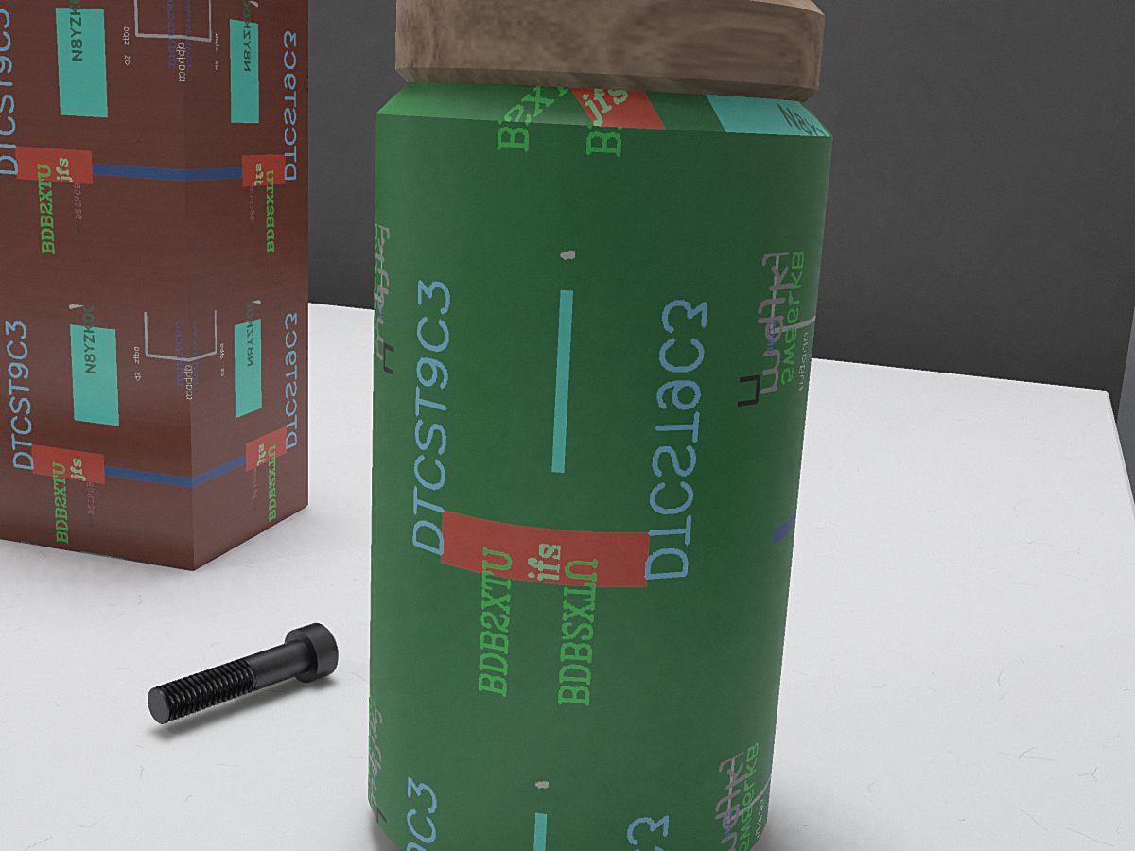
Q: Please estimate how far the surface at (514,464) lies from the jar at pixel (588,417). In cm, please.
A: 1.3 centimeters.
Q: The bolt at pixel (248,674) further away than the surface at (1130,276)? Return a boolean.
A: False
Q: If I'm looking through this camera, how far away is the jar at pixel (588,417)? In cm, please.
A: 18.2 centimeters.
Q: Camera distance of the surface at (442,651)? In cm, please.
A: 19.8 centimeters.
Q: how far away is the surface at (222,121) from the camera in this shot
In cm, please.
A: 33.6 centimeters.
Q: What distance is the surface at (751,246) from the camera at? In cm, please.
A: 18.3 centimeters.
